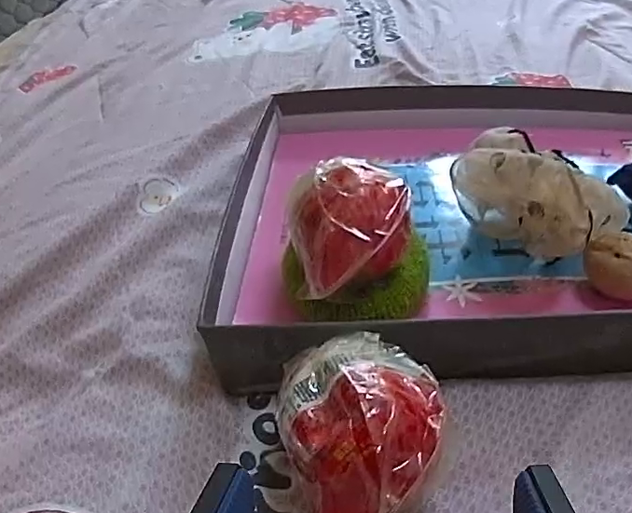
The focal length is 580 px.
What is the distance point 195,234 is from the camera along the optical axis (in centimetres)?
31.2

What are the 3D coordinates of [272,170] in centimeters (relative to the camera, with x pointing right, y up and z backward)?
(-2.7, 5.3, -35.6)

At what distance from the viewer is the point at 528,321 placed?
200 millimetres

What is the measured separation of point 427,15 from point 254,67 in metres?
0.210

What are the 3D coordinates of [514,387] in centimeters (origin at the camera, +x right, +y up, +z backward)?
(7.7, -5.0, -21.0)

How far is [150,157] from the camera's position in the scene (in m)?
0.386

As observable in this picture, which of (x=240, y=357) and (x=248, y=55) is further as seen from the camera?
(x=248, y=55)

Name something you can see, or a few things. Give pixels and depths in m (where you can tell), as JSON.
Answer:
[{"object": "beige mesh drawstring pouch", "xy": [533, 202]}, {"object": "walnut", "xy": [622, 264], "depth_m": 0.226}, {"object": "green knitted ring", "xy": [398, 286]}, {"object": "pink printed floor", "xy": [500, 296], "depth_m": 0.248}]

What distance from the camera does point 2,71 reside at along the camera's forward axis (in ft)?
1.992

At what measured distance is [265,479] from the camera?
7.48 inches

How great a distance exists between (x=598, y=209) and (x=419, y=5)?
17.96 inches

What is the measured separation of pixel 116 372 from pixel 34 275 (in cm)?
9.7

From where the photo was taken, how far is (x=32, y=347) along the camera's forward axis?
25.7 centimetres

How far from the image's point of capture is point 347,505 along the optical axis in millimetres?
149

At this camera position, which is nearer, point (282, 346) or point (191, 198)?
point (282, 346)

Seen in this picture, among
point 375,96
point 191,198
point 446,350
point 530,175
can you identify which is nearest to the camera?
point 446,350

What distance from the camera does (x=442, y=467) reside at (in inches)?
7.28
